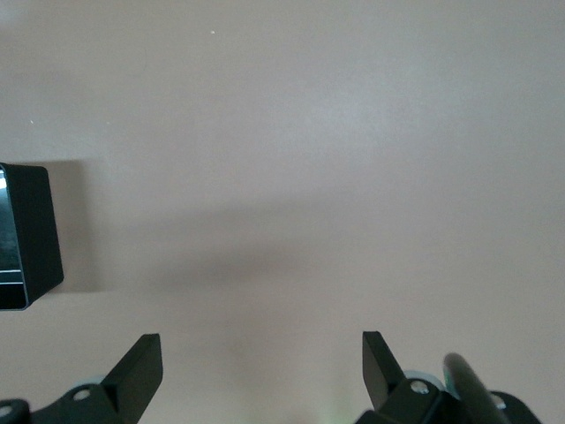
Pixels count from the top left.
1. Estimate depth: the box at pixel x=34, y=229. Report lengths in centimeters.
Around 57 cm.
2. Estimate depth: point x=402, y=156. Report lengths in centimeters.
Around 58 cm.
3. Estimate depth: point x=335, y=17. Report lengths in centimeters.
Around 55 cm.
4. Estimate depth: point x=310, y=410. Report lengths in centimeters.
Around 67 cm.
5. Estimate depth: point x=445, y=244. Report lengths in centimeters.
Around 60 cm.
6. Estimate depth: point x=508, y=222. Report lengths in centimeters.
Around 59 cm.
